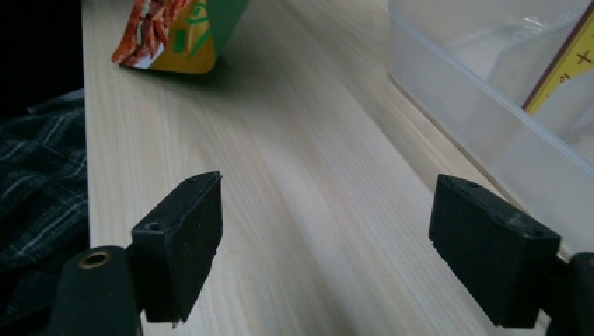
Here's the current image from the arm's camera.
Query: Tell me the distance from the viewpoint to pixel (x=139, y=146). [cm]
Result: 20.4 cm or so.
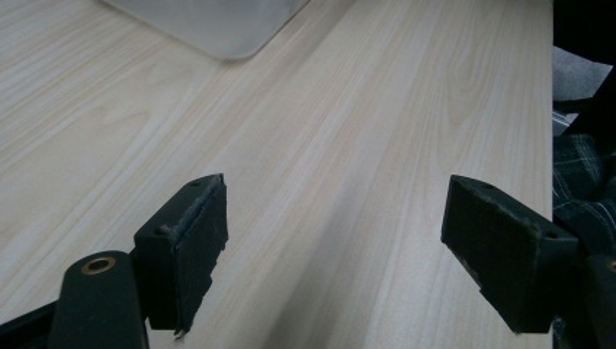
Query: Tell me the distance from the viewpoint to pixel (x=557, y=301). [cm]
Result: 6.4 cm or so.
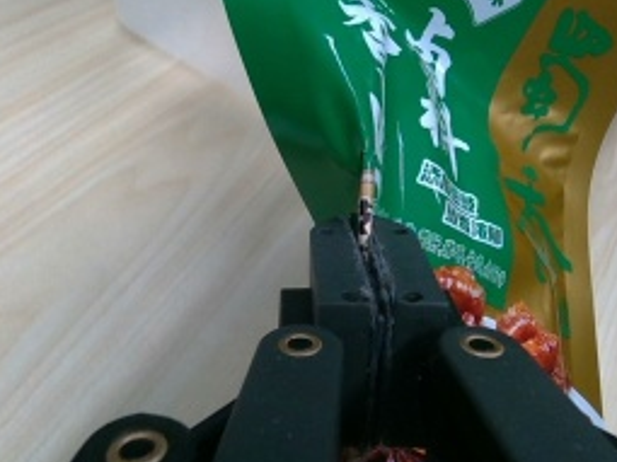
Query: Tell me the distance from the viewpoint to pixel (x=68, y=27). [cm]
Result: 27.2 cm or so.
